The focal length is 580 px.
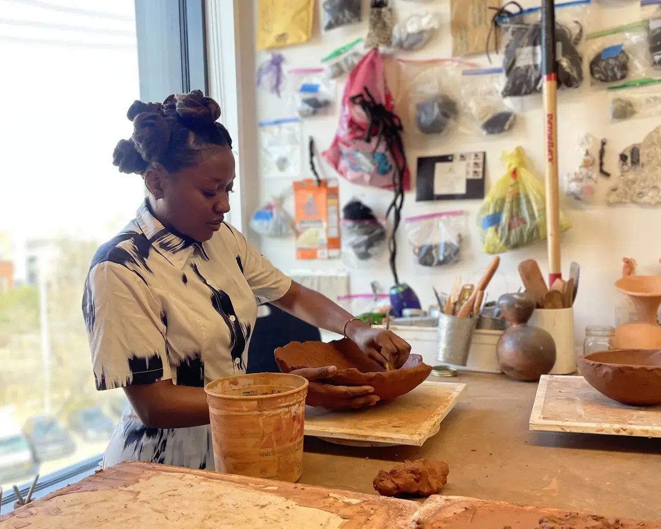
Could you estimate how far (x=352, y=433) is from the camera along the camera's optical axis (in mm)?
1129

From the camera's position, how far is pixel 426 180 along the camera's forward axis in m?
2.57

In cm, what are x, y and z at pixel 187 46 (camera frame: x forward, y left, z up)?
(282, 70, 107)

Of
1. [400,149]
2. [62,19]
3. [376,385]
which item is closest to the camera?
[376,385]

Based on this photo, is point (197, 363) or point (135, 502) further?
point (197, 363)

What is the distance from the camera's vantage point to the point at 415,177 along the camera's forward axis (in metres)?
2.61

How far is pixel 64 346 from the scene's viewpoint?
7.32 feet

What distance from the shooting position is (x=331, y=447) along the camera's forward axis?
1192mm

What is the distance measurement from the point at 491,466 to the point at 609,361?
1.58 feet

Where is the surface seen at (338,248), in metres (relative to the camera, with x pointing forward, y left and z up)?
(2.81, -0.04, 0.08)

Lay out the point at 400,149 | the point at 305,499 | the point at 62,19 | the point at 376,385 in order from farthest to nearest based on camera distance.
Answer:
the point at 400,149
the point at 62,19
the point at 376,385
the point at 305,499

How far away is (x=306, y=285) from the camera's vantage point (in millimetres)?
2898

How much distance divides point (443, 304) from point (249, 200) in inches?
48.5

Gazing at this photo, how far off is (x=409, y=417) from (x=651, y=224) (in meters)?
1.50

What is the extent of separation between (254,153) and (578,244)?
5.31 feet

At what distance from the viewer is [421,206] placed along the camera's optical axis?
2602 millimetres

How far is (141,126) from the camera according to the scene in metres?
1.33

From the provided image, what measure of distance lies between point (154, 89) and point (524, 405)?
6.87 feet

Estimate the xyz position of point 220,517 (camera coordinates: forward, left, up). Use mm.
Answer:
(774, 148, -339)

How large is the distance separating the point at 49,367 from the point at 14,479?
0.39 m

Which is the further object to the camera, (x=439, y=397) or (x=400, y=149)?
(x=400, y=149)

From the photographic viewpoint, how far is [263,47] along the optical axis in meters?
2.91
